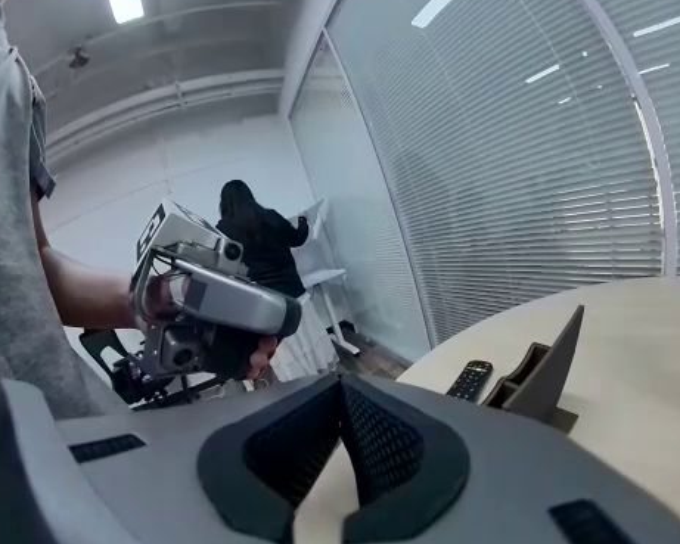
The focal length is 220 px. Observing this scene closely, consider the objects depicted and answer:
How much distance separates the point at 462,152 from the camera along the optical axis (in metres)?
0.717

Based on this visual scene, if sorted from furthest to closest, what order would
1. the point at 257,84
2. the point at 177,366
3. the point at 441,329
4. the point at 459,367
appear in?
1. the point at 257,84
2. the point at 441,329
3. the point at 459,367
4. the point at 177,366

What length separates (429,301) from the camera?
3.912 feet

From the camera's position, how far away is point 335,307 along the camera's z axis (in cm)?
222.0

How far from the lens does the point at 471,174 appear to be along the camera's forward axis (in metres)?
0.724

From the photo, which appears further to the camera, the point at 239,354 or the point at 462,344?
the point at 462,344

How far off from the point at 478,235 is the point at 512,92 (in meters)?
0.524

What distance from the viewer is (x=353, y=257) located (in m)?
1.798

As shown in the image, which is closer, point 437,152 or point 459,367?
point 459,367

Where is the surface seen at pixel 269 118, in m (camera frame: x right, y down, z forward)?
(-0.756, -1.625, 2.024)

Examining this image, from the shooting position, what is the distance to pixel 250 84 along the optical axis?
5.710 ft

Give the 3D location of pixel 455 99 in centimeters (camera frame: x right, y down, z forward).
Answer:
(42.5, -63.4, 64.0)

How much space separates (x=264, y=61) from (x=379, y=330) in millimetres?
2797

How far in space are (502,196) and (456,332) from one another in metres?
0.719

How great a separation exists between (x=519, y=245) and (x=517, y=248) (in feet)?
0.054

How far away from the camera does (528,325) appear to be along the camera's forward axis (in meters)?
0.401

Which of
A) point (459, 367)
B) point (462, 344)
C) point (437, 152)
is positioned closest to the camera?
point (459, 367)

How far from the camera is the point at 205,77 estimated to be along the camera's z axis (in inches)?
56.87

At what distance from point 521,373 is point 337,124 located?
1.627m

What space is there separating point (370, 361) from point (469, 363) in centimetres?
145.1

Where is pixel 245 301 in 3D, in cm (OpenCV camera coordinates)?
(-5.7, 1.8, 12.8)

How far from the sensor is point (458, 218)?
2.807ft

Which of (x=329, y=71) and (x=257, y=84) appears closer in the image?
(x=329, y=71)
